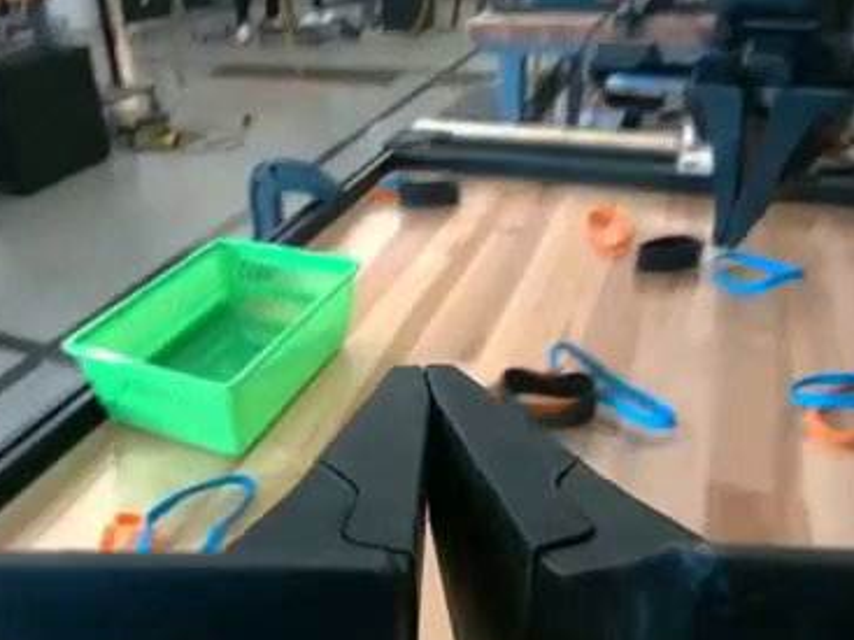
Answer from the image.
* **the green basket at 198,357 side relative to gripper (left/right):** Left.
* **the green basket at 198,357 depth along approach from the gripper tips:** 13.3 in.
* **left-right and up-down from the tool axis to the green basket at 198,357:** 4.5 in to the left / 6.3 in down.
